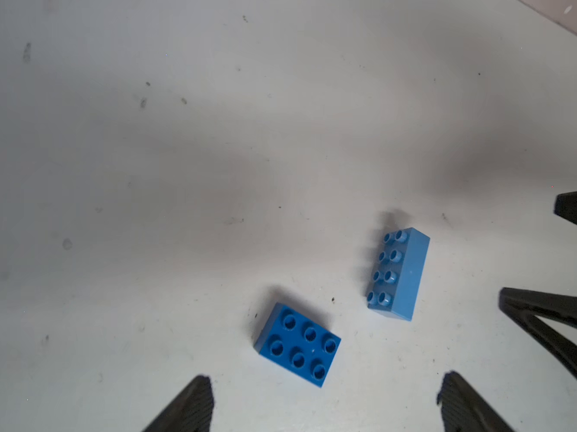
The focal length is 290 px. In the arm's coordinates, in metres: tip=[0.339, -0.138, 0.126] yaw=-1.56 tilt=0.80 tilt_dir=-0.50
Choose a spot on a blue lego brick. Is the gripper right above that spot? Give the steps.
Blue lego brick: at (294, 342)
Going straight down, the gripper lands at: (246, 336)
Offset right in the image ≈ 0.026 m
Offset up in the image ≈ -0.002 m
Image right, in the arm's axes = (cos(yaw), sin(yaw)) = (cos(-1.56), sin(-1.56)) = (0.011, -1.000)
Image up, in the arm's axes = (-sin(yaw), cos(yaw)) = (1.000, 0.011)
Move = offset right · image right + offset up · image up = 0.026 · (0.011, -1.000) + (-0.002) · (1.000, 0.011) = (-0.002, -0.026) m
Goal = tip + move = (0.339, -0.138) + (-0.002, -0.026) = (0.337, -0.164) m
Length of the move = √((-0.002)² + (-0.026)²) = 0.026 m
Lined up (within 0.02 m)? 0.026 ≥ 0.02, so no
